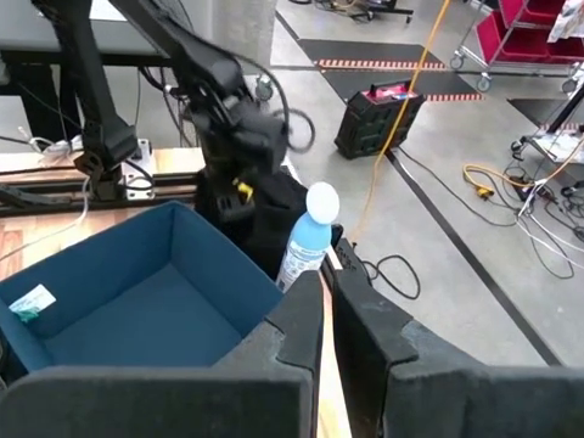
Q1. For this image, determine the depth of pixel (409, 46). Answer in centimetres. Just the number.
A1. 395.6

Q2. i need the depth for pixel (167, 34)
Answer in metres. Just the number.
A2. 0.483

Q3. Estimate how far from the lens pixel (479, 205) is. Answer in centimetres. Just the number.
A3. 241.2

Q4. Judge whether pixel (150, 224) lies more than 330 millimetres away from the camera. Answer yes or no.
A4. yes

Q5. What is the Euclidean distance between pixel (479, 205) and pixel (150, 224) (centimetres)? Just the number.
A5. 226.2

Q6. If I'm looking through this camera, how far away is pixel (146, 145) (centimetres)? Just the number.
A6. 83.4

